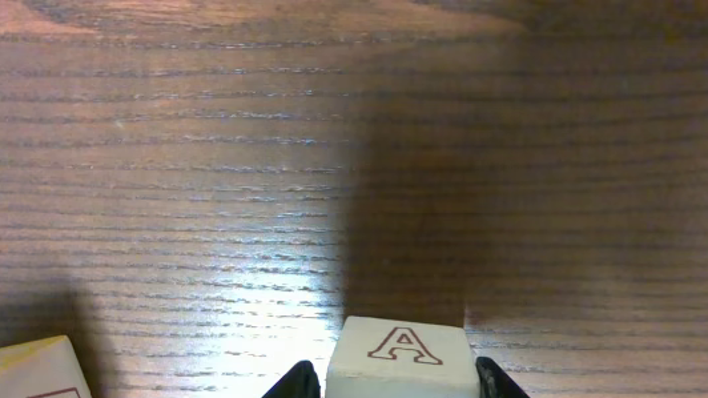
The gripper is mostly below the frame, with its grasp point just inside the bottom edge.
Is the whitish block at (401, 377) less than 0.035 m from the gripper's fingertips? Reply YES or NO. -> YES
